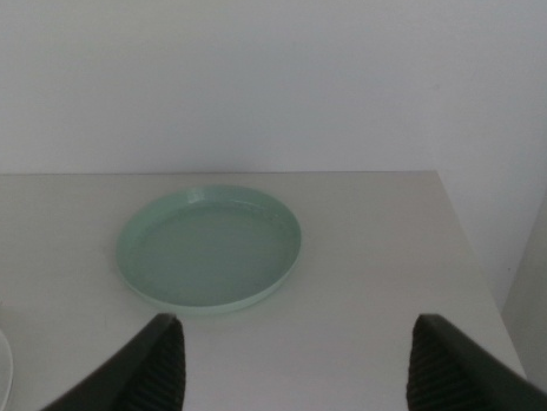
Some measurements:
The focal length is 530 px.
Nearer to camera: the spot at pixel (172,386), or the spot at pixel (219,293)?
the spot at pixel (172,386)
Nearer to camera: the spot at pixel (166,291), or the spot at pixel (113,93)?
the spot at pixel (166,291)
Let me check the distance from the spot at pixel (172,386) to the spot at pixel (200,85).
51.9 centimetres
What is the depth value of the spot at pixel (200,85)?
59.2 centimetres
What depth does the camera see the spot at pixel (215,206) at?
60.4 centimetres
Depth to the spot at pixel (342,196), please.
62.3 centimetres
